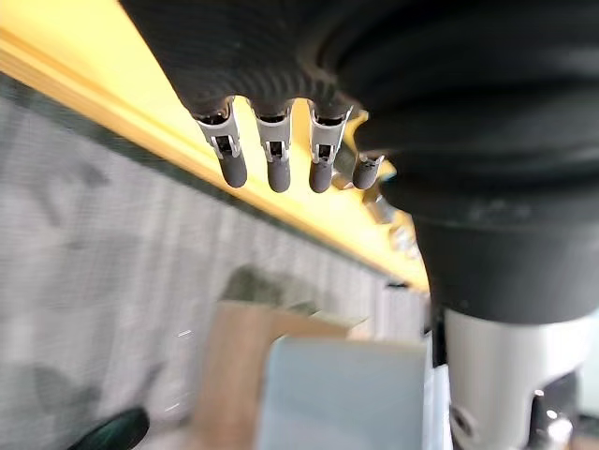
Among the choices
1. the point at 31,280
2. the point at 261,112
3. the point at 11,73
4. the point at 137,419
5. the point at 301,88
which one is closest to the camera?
the point at 301,88

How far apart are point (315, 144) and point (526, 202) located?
113 millimetres

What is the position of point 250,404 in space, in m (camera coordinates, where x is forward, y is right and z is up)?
(0.456, -0.092, -0.270)

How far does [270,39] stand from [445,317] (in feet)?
0.25

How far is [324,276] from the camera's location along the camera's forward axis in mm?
1005

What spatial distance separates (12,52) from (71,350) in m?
0.41

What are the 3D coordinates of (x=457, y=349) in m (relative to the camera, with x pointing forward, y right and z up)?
(0.067, 0.035, -0.026)

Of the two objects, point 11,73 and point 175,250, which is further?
point 175,250

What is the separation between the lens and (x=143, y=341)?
0.53 m

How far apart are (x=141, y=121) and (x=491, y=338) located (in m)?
0.43

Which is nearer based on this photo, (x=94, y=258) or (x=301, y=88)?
(x=301, y=88)

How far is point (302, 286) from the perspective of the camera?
907mm

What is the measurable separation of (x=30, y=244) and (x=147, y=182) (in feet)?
0.66

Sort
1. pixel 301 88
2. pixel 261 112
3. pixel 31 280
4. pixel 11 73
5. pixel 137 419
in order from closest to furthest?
pixel 301 88, pixel 261 112, pixel 11 73, pixel 31 280, pixel 137 419

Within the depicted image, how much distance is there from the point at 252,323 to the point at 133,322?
216mm

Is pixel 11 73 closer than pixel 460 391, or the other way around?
pixel 460 391

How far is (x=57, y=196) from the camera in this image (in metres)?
0.44

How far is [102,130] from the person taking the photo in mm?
488

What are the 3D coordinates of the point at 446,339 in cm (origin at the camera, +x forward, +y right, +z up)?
(6.9, 3.4, -2.5)

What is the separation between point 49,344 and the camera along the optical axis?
42.5 centimetres

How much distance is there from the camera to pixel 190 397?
0.54 meters

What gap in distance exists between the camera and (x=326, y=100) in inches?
3.61

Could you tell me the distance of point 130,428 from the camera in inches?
19.49
